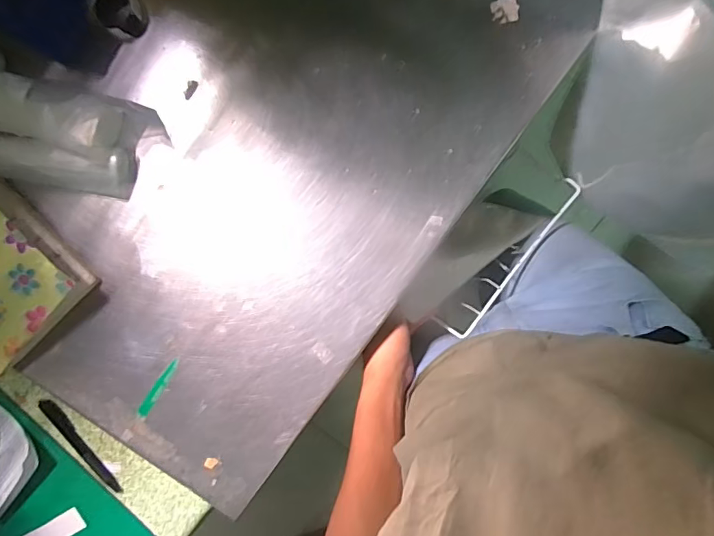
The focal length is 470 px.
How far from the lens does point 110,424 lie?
47.5 centimetres

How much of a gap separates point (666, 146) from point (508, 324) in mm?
223

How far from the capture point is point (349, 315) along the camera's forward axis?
47.5 cm

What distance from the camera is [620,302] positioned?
478 millimetres

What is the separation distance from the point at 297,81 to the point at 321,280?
199 millimetres

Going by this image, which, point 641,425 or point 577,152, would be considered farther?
point 577,152

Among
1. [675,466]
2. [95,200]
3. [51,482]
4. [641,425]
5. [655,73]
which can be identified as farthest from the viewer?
[51,482]

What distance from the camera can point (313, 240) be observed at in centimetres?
46.8

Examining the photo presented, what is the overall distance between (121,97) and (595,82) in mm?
470

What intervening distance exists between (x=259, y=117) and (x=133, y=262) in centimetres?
19.3

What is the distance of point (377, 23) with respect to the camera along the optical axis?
0.457 metres

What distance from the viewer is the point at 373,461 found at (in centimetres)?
44.3

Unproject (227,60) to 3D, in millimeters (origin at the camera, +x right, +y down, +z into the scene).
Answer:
(-128, -206, 461)

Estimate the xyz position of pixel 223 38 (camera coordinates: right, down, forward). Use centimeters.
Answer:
(-13.2, -22.5, 45.9)

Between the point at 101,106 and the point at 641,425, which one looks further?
the point at 101,106

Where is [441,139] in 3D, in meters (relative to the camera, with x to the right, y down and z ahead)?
(0.082, -0.126, 0.461)

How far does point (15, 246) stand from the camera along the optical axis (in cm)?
42.1

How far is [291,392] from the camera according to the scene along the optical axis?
0.482 m

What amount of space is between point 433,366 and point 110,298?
34.1 cm

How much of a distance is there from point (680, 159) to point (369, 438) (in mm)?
396

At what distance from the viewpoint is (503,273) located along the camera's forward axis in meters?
0.595

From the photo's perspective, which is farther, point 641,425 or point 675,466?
point 641,425

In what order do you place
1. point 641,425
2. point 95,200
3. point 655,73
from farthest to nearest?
1. point 95,200
2. point 655,73
3. point 641,425
